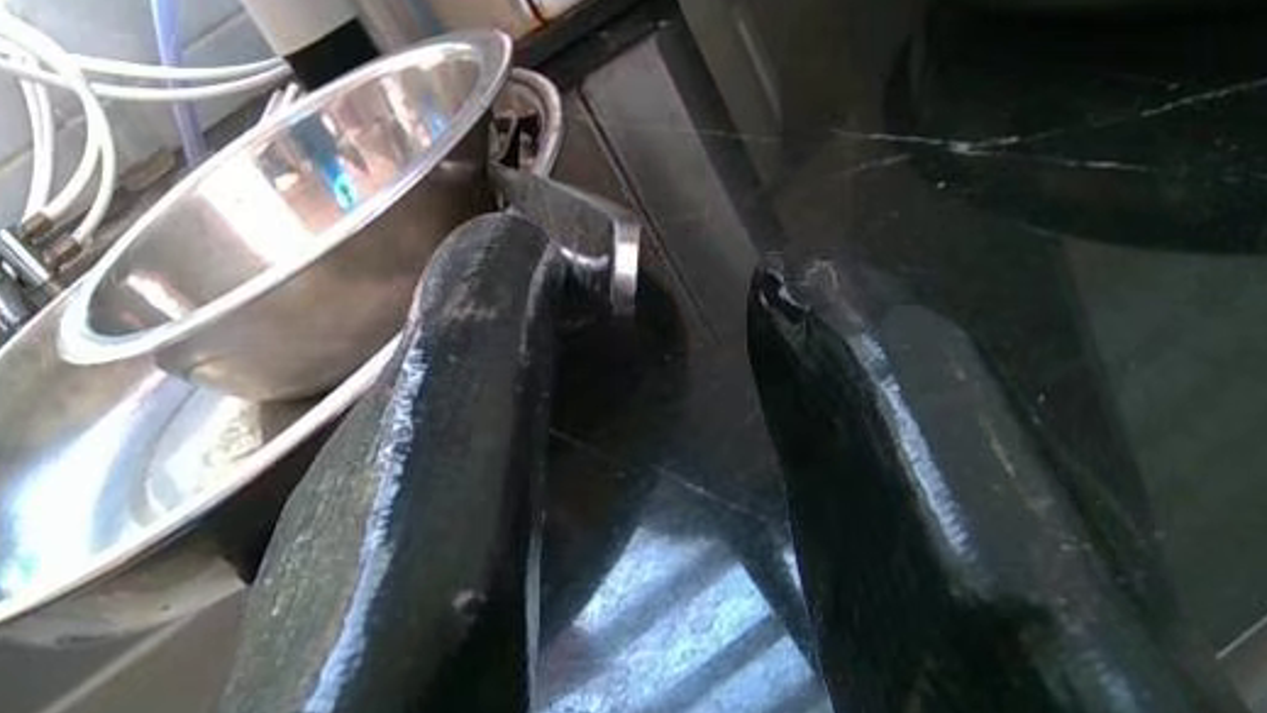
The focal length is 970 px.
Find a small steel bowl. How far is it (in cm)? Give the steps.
Pixel: (340, 247)
Edges: (162, 367), (510, 63)
Apparent size = sqrt((510 - 162)**2 + (367 - 63)**2) = 462 px
Physical size ~ 10.2 cm
Distance = focal length * physical size / apparent size = 970 * 10.2 / 462 = 21.4 cm
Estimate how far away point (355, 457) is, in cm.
6.3
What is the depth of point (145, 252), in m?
0.26
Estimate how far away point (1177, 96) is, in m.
0.17
